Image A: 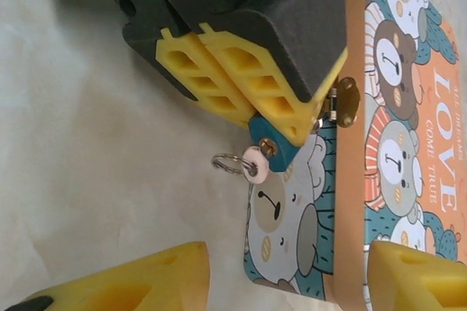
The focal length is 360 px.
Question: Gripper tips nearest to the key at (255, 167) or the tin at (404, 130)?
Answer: the key

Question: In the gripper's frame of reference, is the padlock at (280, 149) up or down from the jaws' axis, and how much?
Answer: 0.2 in up

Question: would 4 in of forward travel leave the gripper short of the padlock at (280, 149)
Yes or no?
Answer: no

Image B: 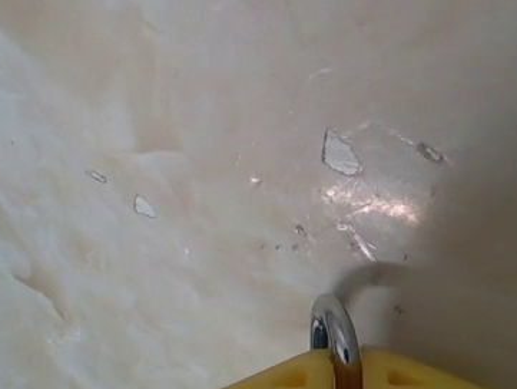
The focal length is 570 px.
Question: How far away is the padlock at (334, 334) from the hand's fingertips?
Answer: about 0.3 in

